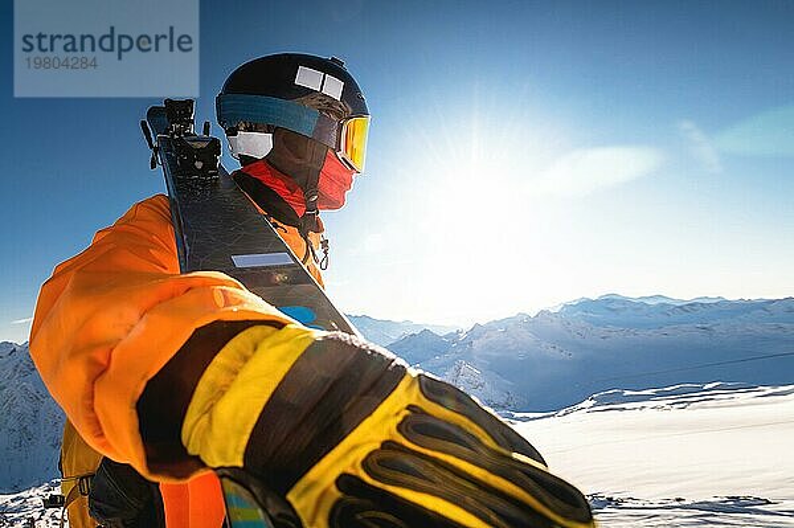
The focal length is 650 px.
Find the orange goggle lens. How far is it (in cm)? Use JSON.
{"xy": [355, 142], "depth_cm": 147.2}
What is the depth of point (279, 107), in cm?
130.7
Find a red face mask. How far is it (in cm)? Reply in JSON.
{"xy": [294, 193], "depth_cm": 127.6}
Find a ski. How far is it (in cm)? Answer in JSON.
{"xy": [228, 221], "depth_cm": 88.3}
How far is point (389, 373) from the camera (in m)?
0.49
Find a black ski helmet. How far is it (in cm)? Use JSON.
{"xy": [299, 101], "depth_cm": 133.5}
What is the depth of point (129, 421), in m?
0.51
